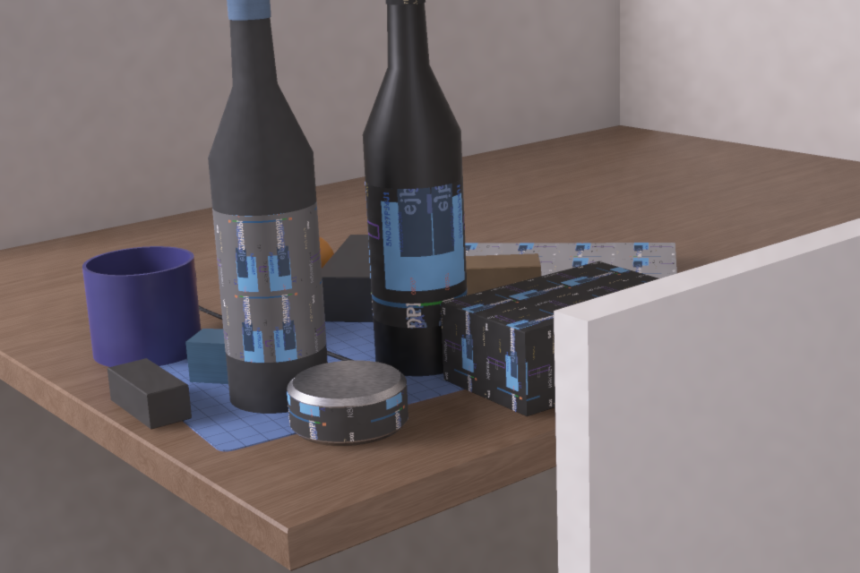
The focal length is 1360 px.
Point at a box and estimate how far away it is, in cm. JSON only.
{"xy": [150, 393], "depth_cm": 97.6}
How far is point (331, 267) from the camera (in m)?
1.222
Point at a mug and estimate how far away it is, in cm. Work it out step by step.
Position in the image: (141, 304)
Edges: (88, 312), (197, 302)
Span in the image = sqrt((197 - 88)**2 + (312 - 302)**2) = 109 px
Real span ~ 8.8 cm
Distance from the camera = focal length * real span / span in the image = 1360 * 8.8 / 109 = 109.8 cm
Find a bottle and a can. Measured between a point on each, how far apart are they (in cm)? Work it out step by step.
Bottle: at (413, 200), depth ~ 102.4 cm
Can: at (348, 403), depth ~ 92.8 cm
Offset across the image ~ 15.0 cm
Depth offset = 102.4 - 92.8 = 9.6 cm
Straight-line distance = sqrt(offset across the image**2 + depth offset**2) = sqrt(15.0**2 + 9.6**2) = 17.8 cm
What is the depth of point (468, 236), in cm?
147.5
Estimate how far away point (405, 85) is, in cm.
101.6
